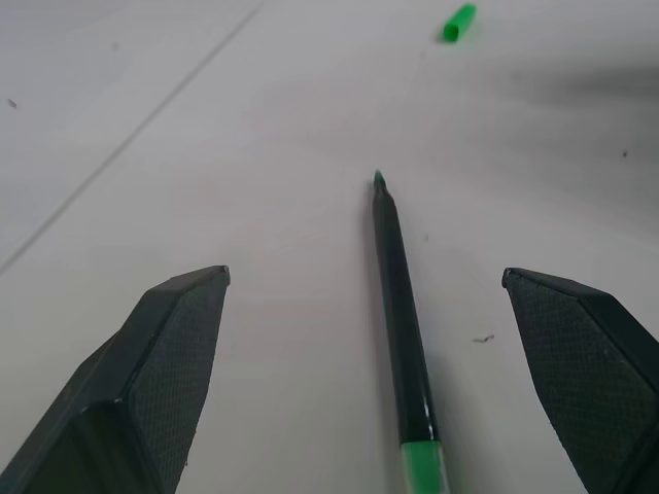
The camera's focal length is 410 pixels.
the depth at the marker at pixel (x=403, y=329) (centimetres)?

The depth is 11.7 centimetres.

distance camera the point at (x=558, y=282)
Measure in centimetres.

Roughly 8.4 centimetres.

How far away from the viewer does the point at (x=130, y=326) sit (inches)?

Somewhere near 2.7 inches.

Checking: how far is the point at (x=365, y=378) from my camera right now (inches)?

Somewhere near 4.8 inches.

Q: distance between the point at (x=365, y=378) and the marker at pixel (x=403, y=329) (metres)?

Around 0.020 metres.

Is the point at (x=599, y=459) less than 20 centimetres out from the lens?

Yes.

